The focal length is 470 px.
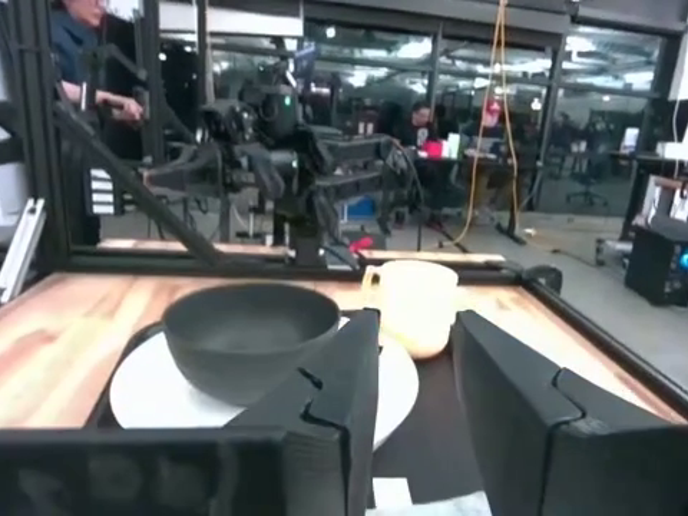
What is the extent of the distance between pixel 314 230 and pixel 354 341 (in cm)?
63.8

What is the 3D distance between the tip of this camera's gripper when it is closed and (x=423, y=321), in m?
0.39

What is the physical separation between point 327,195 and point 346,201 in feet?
0.19

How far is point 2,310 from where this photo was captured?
0.57 metres

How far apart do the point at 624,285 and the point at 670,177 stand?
0.83 m

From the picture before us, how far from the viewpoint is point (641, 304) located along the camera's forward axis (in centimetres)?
271.5

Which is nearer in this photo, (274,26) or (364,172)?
(364,172)

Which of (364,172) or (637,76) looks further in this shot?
(637,76)

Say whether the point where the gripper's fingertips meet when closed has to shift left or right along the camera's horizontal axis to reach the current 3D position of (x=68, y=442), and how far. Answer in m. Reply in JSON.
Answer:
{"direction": "left", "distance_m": 0.041}

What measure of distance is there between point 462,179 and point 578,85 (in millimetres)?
1602

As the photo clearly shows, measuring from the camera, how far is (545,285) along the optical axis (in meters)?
0.72

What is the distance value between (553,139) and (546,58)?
2.442ft

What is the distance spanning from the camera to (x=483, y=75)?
13.470ft

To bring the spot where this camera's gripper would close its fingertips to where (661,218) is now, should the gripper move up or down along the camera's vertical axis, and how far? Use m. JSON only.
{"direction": "up", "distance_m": 0.284}

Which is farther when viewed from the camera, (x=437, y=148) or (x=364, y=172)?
(x=437, y=148)

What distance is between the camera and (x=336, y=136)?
0.71 m

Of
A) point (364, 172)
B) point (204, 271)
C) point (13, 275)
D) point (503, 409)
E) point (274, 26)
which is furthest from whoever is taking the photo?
point (274, 26)

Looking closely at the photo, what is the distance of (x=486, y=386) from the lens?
0.08 m

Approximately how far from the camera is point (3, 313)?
56.2 centimetres

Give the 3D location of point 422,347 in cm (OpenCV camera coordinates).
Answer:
(8.4, 9.6, 49.5)

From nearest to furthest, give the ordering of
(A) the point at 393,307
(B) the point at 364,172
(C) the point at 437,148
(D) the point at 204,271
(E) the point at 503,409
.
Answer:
1. (E) the point at 503,409
2. (A) the point at 393,307
3. (D) the point at 204,271
4. (B) the point at 364,172
5. (C) the point at 437,148

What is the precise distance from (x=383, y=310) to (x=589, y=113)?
4.63 meters

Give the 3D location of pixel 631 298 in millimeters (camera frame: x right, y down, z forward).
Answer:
(1827, 260, 2811)

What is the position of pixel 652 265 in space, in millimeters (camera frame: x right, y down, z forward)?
(1980, 51, 2820)

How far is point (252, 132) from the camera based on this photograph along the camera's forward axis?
23.53 inches

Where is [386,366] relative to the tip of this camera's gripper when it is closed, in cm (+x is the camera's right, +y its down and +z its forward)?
(2.1, 8.3, 32.7)

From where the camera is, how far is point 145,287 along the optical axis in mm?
662
